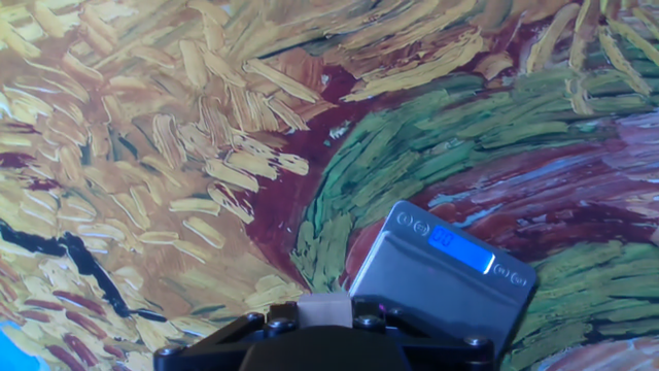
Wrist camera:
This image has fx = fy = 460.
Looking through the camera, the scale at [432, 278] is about 31.0 cm away.
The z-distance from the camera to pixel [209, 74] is 33.5 cm.
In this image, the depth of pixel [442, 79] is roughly 33.1 cm.
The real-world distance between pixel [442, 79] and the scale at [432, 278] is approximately 13.9 cm.
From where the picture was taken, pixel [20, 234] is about 33.1 cm away.
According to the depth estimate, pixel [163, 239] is 32.8 cm from the camera.
